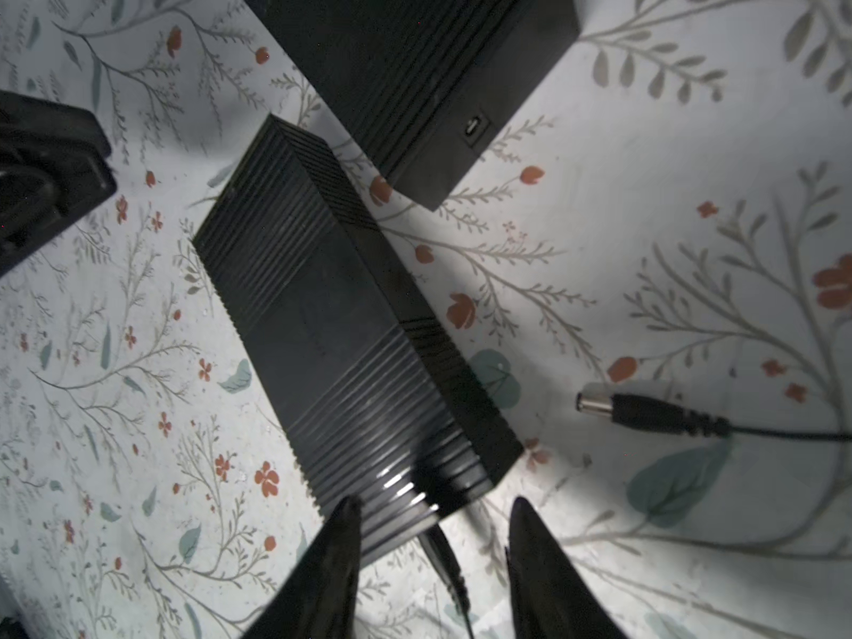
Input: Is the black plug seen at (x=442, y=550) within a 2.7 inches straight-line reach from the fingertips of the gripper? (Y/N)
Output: Y.
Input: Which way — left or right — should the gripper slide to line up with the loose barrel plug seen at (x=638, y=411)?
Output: Right.
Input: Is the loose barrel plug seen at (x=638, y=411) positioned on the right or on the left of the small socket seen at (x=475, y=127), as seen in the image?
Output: Right.
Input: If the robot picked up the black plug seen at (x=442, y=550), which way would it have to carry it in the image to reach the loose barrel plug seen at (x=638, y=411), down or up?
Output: Up.
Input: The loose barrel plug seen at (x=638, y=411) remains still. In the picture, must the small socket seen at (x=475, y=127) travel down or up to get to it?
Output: Down.
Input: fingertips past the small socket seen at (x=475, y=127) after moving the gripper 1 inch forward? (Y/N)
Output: N.
